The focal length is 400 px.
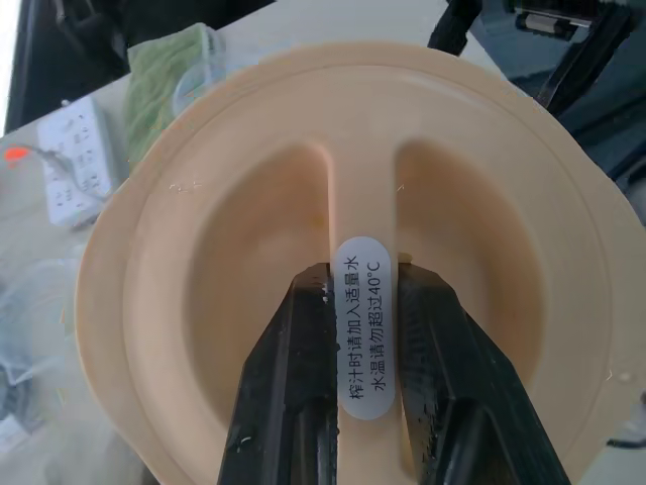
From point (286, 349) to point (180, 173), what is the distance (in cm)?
5.5

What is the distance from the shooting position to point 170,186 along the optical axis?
97 mm

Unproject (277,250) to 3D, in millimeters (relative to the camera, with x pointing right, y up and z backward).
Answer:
(-12, -2, -111)

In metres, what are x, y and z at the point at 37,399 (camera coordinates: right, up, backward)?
(-0.297, -0.167, -0.418)

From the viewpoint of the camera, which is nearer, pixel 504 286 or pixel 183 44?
pixel 504 286

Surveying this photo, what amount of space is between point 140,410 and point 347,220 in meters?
0.067

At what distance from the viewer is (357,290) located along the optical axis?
8.7 centimetres

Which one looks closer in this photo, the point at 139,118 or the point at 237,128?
the point at 237,128

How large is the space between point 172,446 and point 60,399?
0.414m

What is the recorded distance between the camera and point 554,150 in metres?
0.097

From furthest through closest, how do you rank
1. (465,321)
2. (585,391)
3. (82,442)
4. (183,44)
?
(183,44) > (82,442) > (585,391) > (465,321)

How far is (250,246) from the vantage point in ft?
0.351

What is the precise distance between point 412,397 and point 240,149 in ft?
0.224

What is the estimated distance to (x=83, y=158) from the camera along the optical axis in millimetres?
490

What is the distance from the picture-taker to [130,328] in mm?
94

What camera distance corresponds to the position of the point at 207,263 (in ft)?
0.325

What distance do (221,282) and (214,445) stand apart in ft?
0.127

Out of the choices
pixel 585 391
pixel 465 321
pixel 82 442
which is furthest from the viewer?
pixel 82 442

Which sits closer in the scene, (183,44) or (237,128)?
(237,128)

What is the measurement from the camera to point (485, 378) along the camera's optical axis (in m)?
0.061

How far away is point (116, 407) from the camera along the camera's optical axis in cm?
9.5

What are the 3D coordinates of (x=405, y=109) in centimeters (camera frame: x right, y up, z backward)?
(2.1, 3.3, -9.7)

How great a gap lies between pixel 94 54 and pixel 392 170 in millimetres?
1014
